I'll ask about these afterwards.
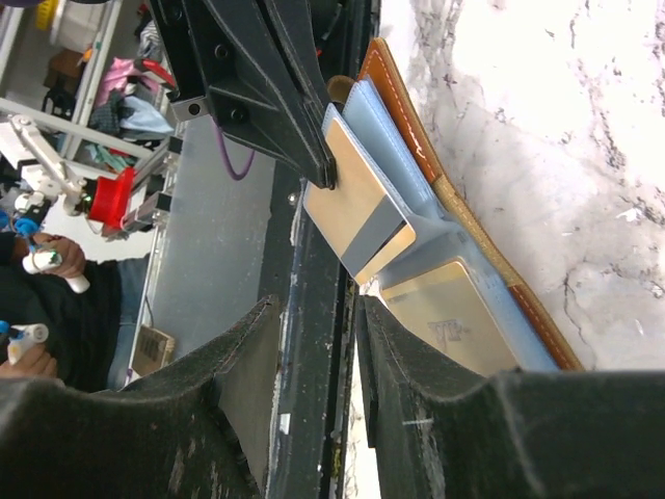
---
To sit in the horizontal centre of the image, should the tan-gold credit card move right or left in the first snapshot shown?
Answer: left
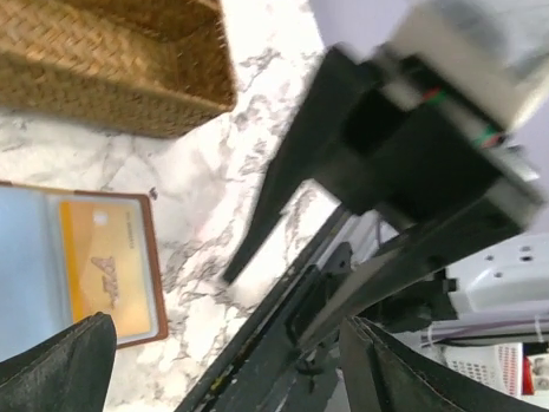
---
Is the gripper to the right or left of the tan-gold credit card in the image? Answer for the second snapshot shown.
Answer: right
